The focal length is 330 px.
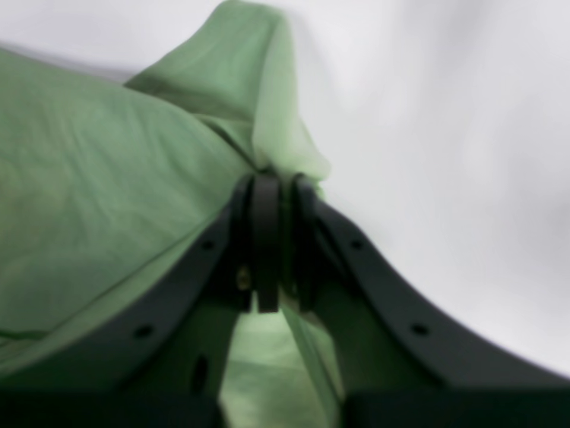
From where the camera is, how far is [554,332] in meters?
0.165

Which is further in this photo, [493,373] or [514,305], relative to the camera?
[514,305]

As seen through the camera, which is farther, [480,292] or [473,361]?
[480,292]

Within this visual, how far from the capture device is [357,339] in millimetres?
73

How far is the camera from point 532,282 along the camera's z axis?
0.545 ft

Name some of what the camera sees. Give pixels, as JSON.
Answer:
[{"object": "t-shirt", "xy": [38, 196]}]

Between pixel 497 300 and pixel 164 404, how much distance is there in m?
0.181

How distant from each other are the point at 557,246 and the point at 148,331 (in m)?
0.194

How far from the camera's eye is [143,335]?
0.060 meters

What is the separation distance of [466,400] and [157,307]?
5.4 centimetres

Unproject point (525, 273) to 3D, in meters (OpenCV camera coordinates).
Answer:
(0.123, 0.030, 0.167)

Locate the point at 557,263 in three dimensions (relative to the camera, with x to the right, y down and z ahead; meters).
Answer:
(0.138, 0.025, 0.165)

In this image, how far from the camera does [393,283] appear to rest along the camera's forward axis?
7.0 cm

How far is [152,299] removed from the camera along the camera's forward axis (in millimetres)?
67

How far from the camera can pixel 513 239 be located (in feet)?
0.550

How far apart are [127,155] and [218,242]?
8.7 centimetres

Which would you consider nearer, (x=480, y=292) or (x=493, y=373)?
(x=493, y=373)

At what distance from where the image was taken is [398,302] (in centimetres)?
6.5
